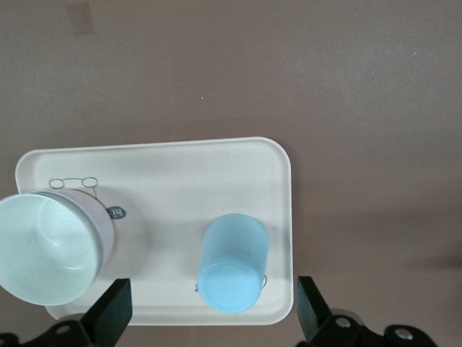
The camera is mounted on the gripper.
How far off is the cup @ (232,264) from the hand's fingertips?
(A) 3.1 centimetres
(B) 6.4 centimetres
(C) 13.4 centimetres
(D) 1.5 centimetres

(B) 6.4 centimetres

